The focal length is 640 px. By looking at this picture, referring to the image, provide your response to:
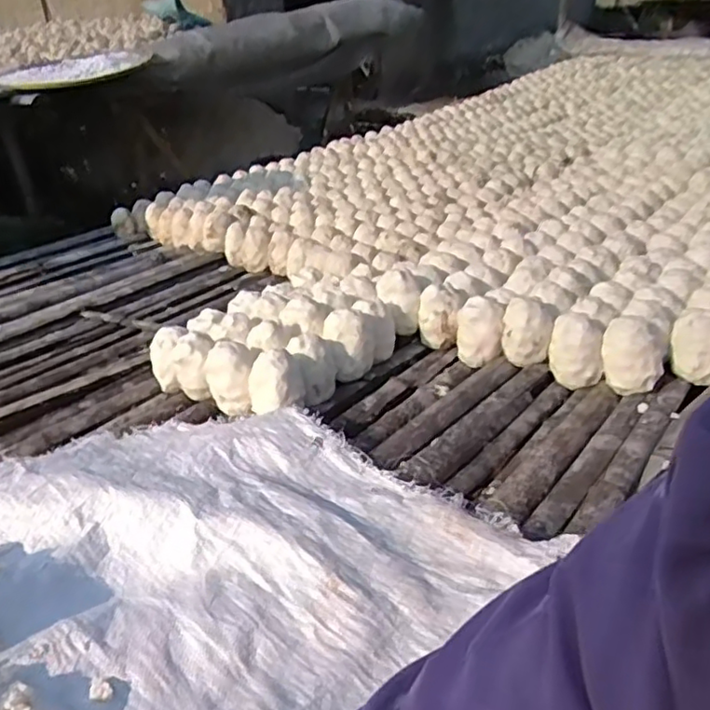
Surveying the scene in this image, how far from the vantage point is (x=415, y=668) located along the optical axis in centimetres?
31.8

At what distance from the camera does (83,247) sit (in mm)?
1622

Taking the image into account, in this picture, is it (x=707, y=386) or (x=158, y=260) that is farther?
(x=158, y=260)

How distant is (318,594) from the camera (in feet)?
2.133

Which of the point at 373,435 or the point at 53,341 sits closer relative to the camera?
the point at 373,435

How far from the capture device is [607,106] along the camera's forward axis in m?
2.355

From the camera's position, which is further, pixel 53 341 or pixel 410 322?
pixel 53 341

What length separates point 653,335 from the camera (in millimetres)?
938

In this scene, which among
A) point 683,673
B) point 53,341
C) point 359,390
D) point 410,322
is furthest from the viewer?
point 53,341

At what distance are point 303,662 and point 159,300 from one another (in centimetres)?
95.8

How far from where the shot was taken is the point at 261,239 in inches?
57.02

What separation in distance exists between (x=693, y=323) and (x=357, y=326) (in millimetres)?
500

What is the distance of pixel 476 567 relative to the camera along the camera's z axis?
66.7cm

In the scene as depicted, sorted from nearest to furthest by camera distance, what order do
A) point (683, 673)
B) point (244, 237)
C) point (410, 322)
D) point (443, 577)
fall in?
point (683, 673) < point (443, 577) < point (410, 322) < point (244, 237)

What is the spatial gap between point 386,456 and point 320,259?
577 millimetres

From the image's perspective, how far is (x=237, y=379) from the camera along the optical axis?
93.9 cm

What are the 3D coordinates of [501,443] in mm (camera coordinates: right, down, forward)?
(200, 120, 879)

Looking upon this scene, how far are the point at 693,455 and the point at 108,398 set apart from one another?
1.009 m

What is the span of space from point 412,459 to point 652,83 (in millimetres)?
2316

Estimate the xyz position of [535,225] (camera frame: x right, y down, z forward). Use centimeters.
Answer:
(38.0, -27.4, 135.8)

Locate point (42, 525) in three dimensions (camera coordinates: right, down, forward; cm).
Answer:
(-35.3, 19.3, 72.8)

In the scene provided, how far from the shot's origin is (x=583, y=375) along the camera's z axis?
95.7cm

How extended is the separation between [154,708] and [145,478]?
27.7 centimetres
